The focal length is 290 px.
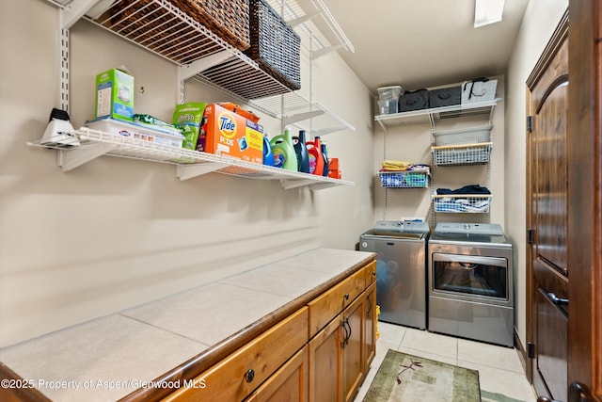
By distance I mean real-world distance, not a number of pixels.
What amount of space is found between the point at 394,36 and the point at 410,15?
283mm

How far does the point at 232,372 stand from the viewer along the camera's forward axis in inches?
32.1

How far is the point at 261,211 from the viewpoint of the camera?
1820 mm

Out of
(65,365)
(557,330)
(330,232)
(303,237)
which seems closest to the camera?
(65,365)

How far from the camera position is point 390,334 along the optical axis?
2836mm

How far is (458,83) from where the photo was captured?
3.54 meters

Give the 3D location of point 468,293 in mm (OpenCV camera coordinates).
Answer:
(1587, 871, 2760)

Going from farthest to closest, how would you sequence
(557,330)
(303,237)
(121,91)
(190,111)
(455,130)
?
(455,130) → (303,237) → (557,330) → (190,111) → (121,91)

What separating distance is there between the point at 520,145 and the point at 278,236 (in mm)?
2077

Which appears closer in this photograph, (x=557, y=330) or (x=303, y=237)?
(x=557, y=330)

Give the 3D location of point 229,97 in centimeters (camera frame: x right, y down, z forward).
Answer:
(-39, -56, 158)

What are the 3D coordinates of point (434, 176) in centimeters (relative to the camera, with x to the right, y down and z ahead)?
(165, -30, 362)

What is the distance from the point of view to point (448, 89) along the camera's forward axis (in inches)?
128

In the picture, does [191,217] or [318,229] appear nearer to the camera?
[191,217]

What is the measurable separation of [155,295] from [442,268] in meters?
2.62

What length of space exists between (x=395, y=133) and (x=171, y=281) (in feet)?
11.2

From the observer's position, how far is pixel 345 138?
120 inches

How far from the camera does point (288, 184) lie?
2004 millimetres

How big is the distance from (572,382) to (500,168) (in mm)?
3276

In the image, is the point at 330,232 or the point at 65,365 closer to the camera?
the point at 65,365

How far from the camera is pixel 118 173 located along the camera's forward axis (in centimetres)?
107

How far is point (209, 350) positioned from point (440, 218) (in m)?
3.44

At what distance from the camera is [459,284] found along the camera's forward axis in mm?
2824
